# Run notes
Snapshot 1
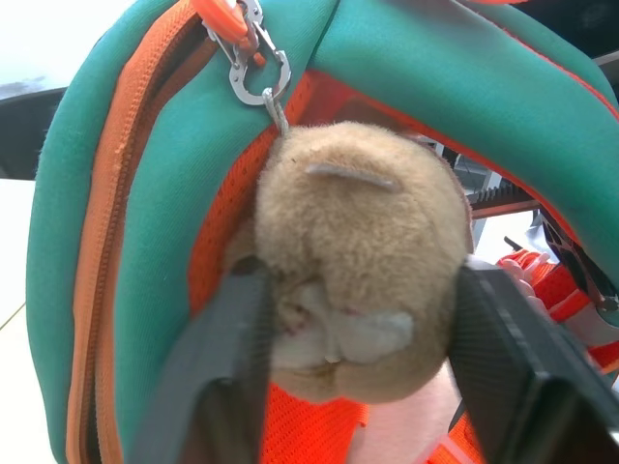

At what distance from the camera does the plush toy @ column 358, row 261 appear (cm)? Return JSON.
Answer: {"answer_cm": 7.8}
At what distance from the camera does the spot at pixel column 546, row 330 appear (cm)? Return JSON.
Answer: {"answer_cm": 6.5}
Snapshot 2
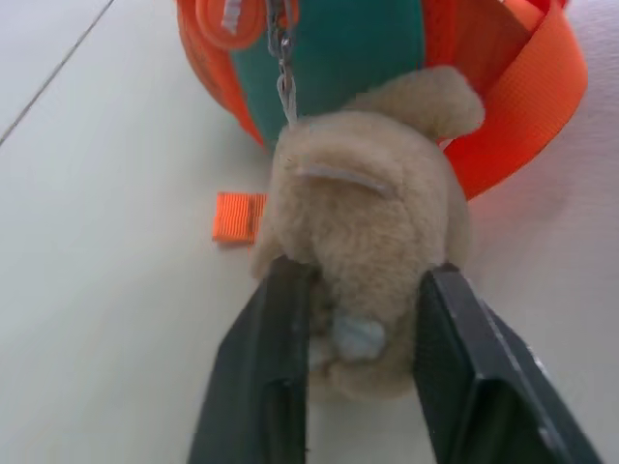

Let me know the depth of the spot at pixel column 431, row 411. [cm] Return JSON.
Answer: {"answer_cm": 7.4}
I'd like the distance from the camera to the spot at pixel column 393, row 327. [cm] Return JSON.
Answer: {"answer_cm": 7.8}
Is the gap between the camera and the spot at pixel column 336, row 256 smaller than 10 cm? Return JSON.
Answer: {"answer": true}
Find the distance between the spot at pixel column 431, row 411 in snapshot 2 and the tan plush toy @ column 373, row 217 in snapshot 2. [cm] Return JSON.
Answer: {"answer_cm": 3.9}
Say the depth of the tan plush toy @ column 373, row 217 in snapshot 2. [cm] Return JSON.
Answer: {"answer_cm": 7.6}
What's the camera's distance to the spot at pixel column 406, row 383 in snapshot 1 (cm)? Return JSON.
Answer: {"answer_cm": 8.6}
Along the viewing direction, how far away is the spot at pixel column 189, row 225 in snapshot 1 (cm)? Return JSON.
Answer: {"answer_cm": 8.3}
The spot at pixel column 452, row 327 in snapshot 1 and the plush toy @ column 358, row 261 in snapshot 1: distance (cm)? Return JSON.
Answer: {"answer_cm": 2.7}
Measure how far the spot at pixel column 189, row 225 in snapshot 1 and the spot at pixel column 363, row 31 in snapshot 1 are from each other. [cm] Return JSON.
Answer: {"answer_cm": 6.0}
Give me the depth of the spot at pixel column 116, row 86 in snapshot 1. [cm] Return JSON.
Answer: {"answer_cm": 9.4}
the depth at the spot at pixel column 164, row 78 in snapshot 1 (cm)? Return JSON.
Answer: {"answer_cm": 9.1}
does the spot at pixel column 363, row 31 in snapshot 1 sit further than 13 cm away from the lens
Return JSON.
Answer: {"answer": false}
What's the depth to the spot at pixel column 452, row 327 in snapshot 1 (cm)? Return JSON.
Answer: {"answer_cm": 8.4}
